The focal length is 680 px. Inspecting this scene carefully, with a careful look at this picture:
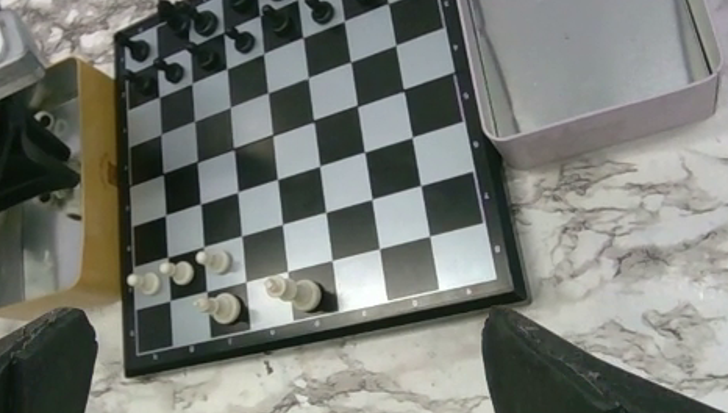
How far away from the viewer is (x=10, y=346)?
4.35 inches

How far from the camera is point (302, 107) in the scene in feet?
1.49

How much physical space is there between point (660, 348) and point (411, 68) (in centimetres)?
21.2

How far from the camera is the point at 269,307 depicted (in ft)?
1.40

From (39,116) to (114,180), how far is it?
0.12 m

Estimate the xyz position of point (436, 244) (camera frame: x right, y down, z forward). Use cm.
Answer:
(4.1, 2.2, 39.3)

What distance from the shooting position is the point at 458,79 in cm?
41.4

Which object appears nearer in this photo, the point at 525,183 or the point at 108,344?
the point at 525,183

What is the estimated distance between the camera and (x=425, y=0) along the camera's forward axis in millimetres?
437

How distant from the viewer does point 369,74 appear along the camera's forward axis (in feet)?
1.44

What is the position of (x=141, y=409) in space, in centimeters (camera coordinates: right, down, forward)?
(-15.9, 14.4, 46.5)

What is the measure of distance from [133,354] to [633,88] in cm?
35.8

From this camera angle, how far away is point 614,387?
97 millimetres

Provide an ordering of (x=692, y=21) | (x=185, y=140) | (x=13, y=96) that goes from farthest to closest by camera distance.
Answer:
(x=185, y=140), (x=13, y=96), (x=692, y=21)

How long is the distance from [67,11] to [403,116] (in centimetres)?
37.1

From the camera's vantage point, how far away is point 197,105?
49.2 centimetres

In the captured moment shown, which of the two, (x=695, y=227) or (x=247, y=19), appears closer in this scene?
(x=695, y=227)

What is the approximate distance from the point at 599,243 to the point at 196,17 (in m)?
0.32

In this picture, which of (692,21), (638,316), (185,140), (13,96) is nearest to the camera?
(638,316)

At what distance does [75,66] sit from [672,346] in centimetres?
45.9

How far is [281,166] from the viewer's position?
0.45 meters

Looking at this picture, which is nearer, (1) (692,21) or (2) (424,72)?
(1) (692,21)

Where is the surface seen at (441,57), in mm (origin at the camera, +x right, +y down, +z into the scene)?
(46, -90, 422)
